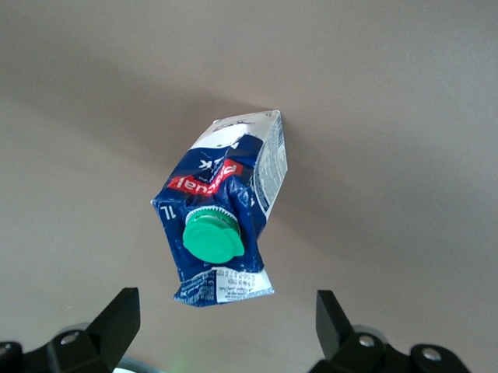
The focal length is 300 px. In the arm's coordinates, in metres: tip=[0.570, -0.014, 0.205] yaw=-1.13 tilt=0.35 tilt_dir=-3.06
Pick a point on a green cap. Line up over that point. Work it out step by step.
Green cap: at (212, 233)
Going straight down, the gripper lands at: (235, 278)
Error right in the image ≈ -0.010 m
Error up in the image ≈ 0.035 m
Image right, in the arm's axes = (cos(yaw), sin(yaw)) = (cos(-1.13), sin(-1.13)) = (0.427, -0.904)
Image up, in the arm's axes = (-sin(yaw), cos(yaw)) = (0.904, 0.427)
Move = error right × image right + error up × image up = -0.010 × (0.427, -0.904) + 0.035 × (0.904, 0.427) = (0.027, 0.024) m
Target = tip + move = (0.570, -0.014) + (0.027, 0.024) = (0.597, 0.010) m
Distance to move = √(0.027² + 0.024²) = 0.036 m
Lined up before the move (within 0.02 m)? 0.036 ≥ 0.02, so no
